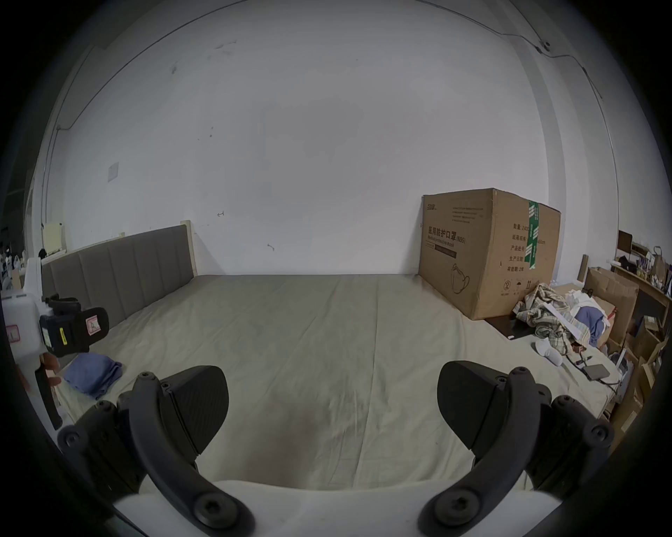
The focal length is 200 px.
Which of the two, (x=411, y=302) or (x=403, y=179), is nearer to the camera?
(x=411, y=302)

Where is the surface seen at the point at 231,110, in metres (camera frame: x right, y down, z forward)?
(-0.675, -1.024, 0.893)

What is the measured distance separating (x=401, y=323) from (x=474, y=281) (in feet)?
1.09

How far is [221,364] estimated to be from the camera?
17.04 inches

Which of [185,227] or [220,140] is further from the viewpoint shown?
[185,227]

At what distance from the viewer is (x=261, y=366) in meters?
0.45

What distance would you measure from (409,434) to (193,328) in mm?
717

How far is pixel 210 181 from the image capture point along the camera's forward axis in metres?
1.03

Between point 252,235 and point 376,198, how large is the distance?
2.526 feet

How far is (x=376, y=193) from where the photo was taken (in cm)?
107.4

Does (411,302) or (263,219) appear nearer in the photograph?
(411,302)

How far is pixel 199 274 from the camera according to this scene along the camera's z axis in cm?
121.0

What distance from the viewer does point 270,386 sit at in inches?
15.28

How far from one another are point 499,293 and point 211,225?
5.218ft

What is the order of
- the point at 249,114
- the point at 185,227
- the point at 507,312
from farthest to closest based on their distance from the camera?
the point at 185,227
the point at 249,114
the point at 507,312

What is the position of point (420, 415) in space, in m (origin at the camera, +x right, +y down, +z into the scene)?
(0.168, 0.292, 0.303)

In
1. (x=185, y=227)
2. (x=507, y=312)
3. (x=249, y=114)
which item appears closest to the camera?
(x=507, y=312)

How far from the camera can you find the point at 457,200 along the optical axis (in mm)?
741

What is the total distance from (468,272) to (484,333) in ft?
0.83

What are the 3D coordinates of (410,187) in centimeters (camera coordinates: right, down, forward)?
(43.7, -47.9, 106.1)

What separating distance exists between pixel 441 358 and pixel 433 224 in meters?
0.77

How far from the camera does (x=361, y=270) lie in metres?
1.21

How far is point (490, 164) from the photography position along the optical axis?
970 millimetres
